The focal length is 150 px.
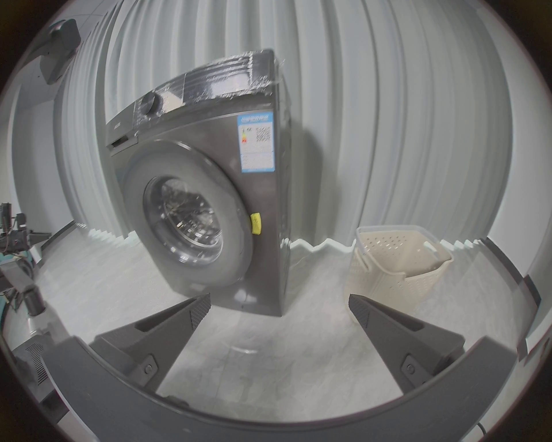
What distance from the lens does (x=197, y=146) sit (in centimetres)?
27.8

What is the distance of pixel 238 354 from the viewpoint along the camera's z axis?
45.2 cm

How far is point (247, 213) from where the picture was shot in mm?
346

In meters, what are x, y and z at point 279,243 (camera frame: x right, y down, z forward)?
(0.007, 0.058, 0.375)

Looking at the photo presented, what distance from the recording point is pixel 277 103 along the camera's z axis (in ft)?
0.74

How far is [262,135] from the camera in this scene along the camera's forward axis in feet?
0.83

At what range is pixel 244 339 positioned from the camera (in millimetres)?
507

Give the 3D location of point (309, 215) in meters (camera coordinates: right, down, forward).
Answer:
(0.196, -0.029, 0.887)

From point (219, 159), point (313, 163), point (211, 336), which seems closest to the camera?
point (219, 159)

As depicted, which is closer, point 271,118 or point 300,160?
point 271,118

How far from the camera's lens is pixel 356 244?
529 mm

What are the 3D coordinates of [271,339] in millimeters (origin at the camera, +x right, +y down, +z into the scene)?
(-21, 484, 510)

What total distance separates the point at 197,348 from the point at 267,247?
55.6cm

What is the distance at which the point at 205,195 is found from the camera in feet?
1.10

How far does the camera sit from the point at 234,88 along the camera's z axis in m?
0.20

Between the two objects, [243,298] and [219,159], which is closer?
[219,159]

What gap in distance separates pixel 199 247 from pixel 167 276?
283 mm

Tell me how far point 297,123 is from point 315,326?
94.8 centimetres

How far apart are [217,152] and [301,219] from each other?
0.71m

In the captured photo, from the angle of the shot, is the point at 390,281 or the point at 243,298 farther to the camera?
the point at 243,298

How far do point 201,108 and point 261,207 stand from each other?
0.25m

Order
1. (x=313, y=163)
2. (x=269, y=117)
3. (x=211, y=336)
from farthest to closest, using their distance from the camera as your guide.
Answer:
1. (x=313, y=163)
2. (x=211, y=336)
3. (x=269, y=117)

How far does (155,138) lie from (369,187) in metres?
0.97
